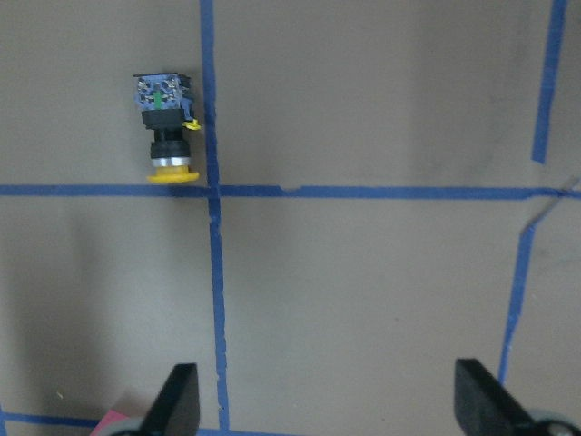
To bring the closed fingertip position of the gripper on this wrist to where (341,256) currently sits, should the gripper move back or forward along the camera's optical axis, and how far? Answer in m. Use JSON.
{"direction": "forward", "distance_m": 0.179}

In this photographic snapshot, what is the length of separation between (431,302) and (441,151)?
0.120 meters

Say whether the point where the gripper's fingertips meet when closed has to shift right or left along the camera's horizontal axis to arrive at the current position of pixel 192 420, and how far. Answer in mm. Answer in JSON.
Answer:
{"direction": "left", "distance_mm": 45}

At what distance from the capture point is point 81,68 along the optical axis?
329mm

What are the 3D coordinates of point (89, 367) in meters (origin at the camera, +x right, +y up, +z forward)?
(-0.189, -0.138, 0.393)

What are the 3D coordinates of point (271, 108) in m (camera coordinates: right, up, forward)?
(-0.015, 0.084, 0.319)

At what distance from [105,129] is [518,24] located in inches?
12.39

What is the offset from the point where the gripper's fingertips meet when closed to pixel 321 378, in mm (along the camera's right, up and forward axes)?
(14, -81, 207)

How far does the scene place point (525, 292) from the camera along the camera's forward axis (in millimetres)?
329

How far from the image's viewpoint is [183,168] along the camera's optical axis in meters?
0.314

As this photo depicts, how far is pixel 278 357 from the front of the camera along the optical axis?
0.367 m

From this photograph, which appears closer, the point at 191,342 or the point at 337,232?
the point at 337,232

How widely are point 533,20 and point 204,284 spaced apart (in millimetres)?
314

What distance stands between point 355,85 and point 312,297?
0.559ft

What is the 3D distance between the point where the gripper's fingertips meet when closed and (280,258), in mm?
188

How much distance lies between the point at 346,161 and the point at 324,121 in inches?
1.35

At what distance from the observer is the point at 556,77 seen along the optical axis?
291 mm

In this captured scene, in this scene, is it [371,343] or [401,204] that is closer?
[401,204]

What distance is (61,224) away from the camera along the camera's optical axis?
0.362 metres

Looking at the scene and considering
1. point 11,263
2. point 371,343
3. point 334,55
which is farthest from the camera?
point 11,263

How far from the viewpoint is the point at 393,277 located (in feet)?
1.110

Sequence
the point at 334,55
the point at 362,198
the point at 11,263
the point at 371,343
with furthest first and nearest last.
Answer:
the point at 11,263 → the point at 371,343 → the point at 362,198 → the point at 334,55

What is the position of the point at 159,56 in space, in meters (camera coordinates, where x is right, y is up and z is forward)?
(-0.101, 0.124, 0.321)

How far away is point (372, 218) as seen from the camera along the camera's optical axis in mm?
329

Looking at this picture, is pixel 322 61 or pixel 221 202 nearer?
pixel 322 61

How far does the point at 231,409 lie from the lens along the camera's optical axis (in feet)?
1.263

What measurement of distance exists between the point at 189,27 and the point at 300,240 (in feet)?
0.596
